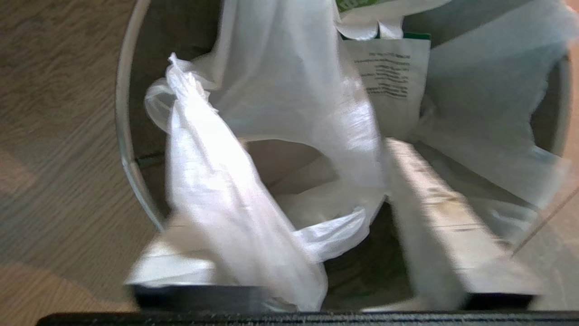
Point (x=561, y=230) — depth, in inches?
I'd say 22.3 in.
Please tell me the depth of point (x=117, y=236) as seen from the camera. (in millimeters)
I'd estimate 432 mm.
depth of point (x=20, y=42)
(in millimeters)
389 mm, roughly.
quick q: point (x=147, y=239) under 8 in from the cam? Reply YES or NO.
NO
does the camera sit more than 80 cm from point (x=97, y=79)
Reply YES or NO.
NO
